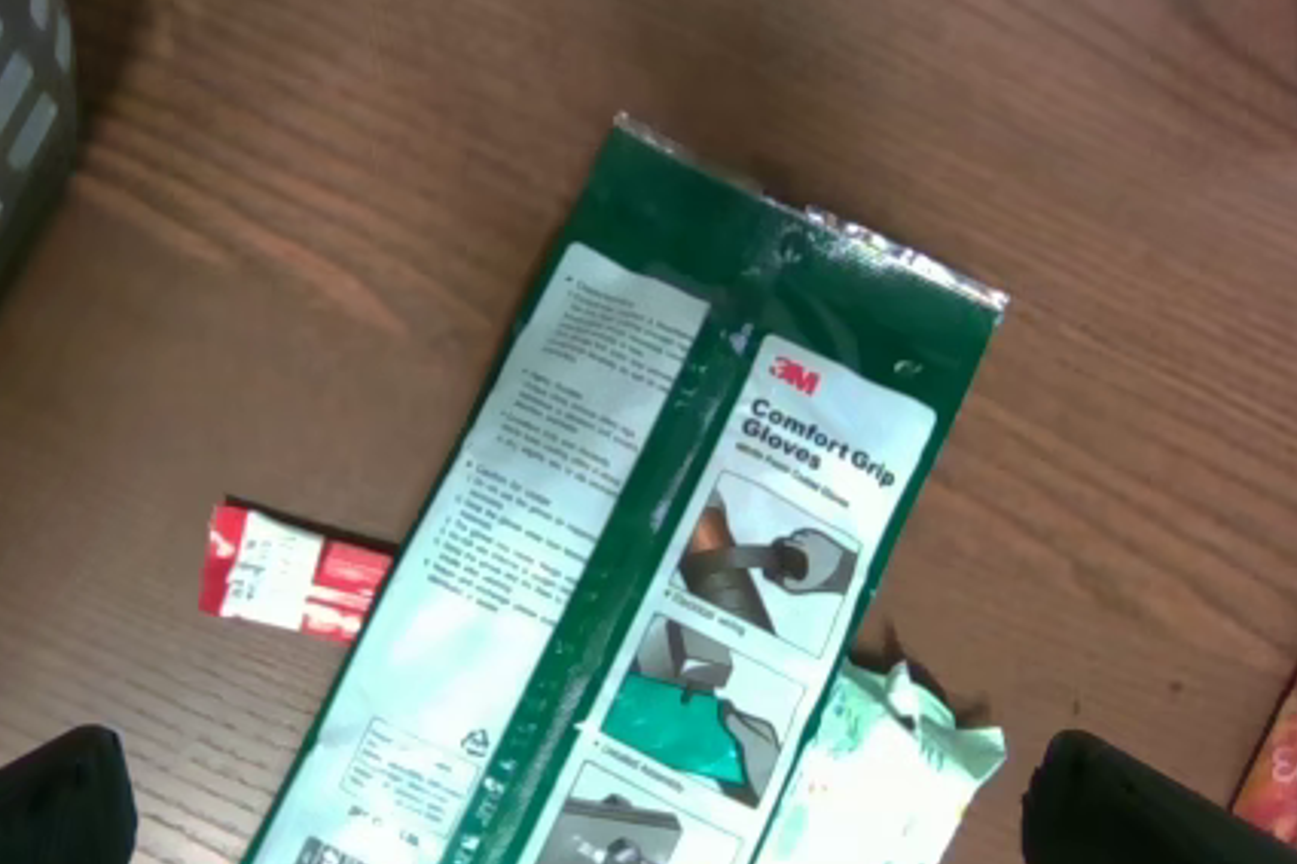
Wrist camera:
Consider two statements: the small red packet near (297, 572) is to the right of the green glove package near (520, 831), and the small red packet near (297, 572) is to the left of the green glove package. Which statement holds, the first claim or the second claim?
The second claim.
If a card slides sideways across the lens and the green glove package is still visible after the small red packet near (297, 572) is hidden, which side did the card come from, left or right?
Left.
